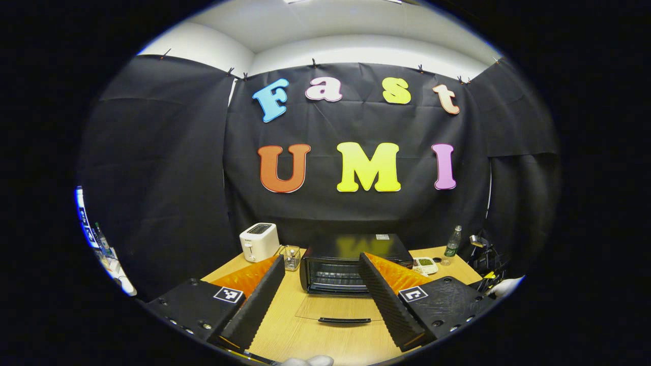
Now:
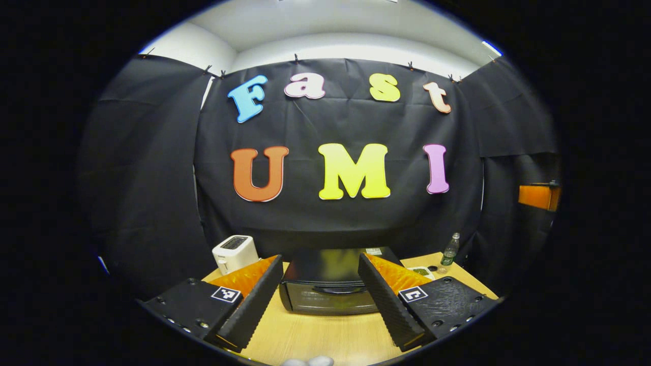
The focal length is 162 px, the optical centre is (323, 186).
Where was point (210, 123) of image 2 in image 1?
[237, 122]
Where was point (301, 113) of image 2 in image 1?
[321, 114]
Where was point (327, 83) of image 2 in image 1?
[343, 87]
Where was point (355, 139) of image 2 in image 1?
[370, 138]
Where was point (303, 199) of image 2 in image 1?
[323, 191]
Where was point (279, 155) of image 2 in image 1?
[302, 152]
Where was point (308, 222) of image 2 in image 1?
[327, 212]
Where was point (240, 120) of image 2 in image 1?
[265, 120]
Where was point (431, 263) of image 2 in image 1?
[435, 254]
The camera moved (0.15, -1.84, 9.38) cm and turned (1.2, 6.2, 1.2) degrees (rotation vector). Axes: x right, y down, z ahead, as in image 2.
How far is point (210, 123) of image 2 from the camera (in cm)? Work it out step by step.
Same point in image 1: (237, 122)
Lens distortion: too large to triangulate
Depth by eye ≈ 66.2 cm
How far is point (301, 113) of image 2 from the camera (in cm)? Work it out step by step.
Same point in image 1: (321, 114)
Lens distortion: too large to triangulate
Depth by eye ≈ 70.8 cm
